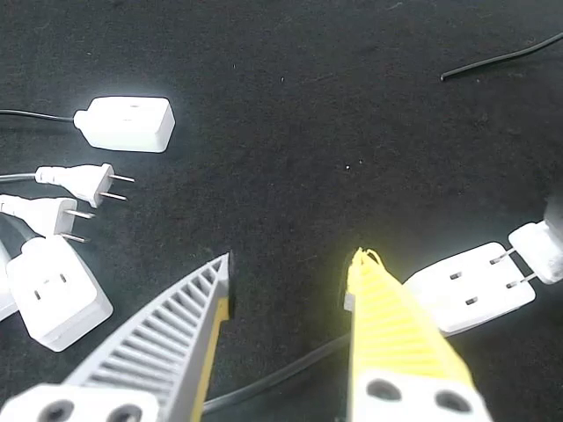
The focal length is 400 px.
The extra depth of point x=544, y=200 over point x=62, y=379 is 2 in.
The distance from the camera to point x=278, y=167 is 10 in.
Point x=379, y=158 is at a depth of 10 in.
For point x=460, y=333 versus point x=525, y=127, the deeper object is point x=525, y=127.
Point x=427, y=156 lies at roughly 10 in from the camera.
